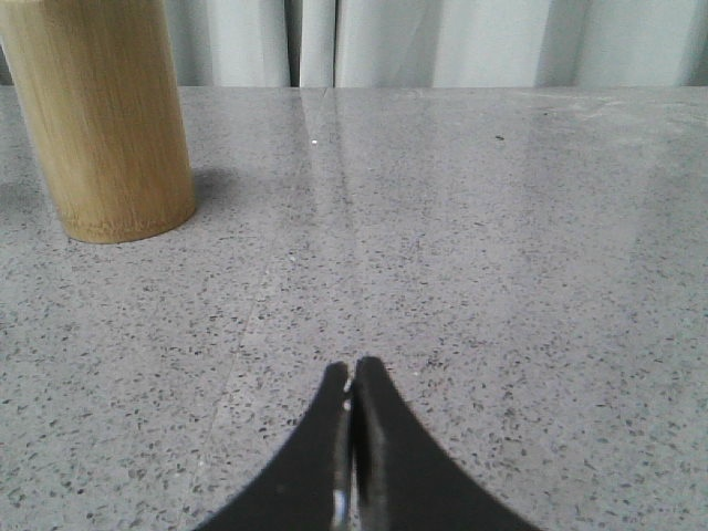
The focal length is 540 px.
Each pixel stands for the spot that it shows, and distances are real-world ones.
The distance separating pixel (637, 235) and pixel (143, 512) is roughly 289 millimeters.
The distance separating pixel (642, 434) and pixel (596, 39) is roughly 568 millimeters.
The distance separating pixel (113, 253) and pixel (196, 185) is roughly 101 millimeters.
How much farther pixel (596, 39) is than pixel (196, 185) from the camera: 243 millimeters.
